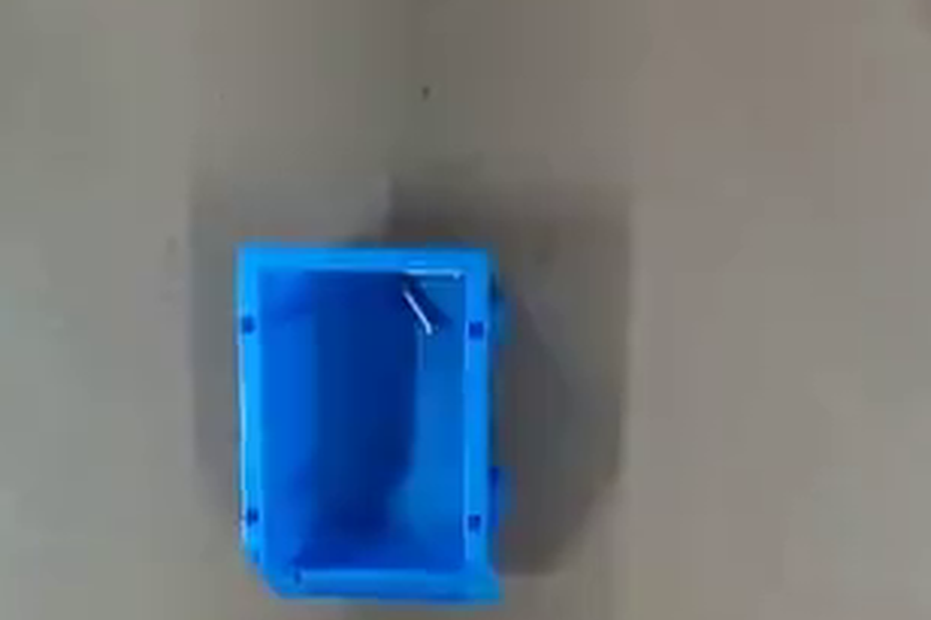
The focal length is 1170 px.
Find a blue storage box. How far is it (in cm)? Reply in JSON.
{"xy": [361, 343], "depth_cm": 59.8}
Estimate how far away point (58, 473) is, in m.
0.613
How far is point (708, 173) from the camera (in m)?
0.584
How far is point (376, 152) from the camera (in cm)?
58.9
